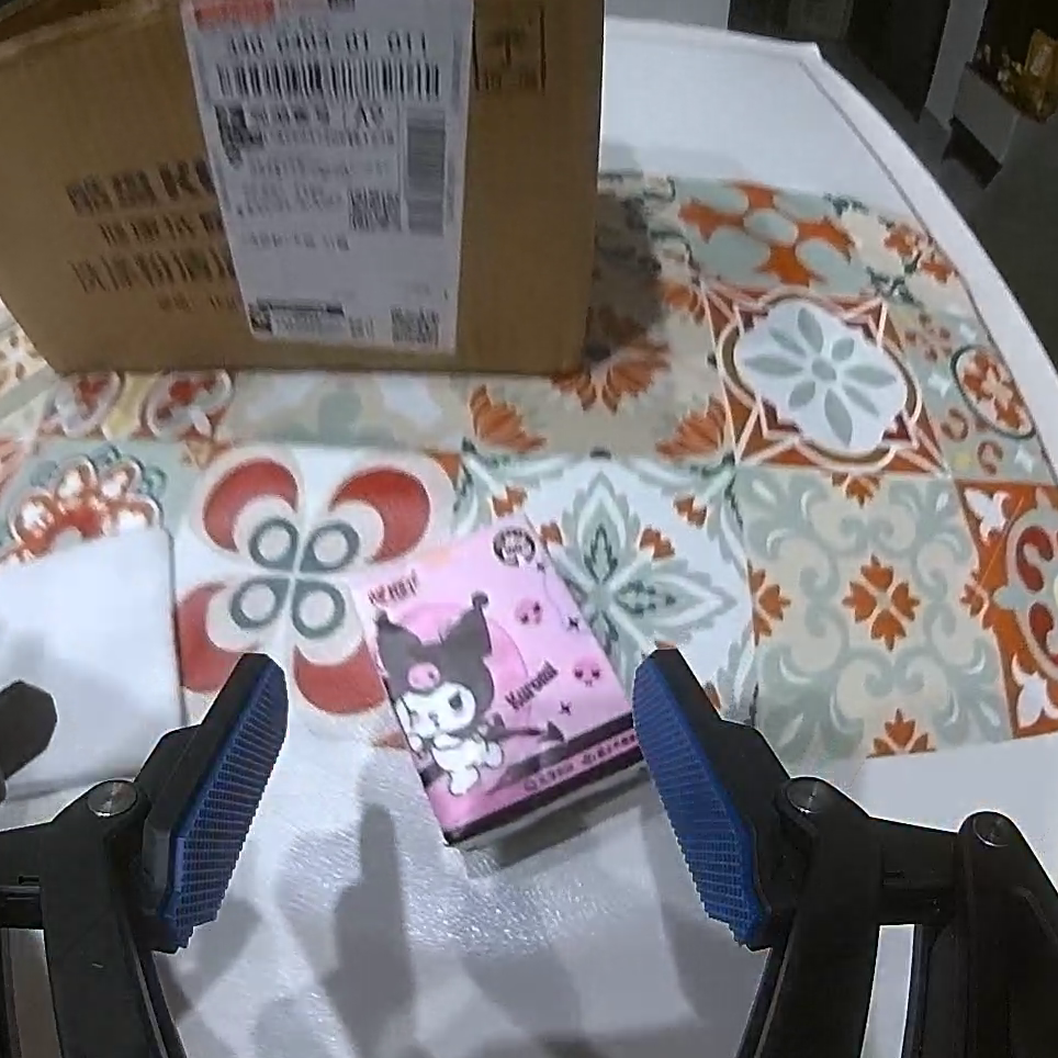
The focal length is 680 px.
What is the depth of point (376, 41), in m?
0.136
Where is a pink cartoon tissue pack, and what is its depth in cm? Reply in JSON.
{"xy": [511, 706], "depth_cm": 14.4}
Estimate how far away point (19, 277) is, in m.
0.208
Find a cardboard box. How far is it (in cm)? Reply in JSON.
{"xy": [66, 146], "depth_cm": 16.1}
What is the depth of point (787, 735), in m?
0.158
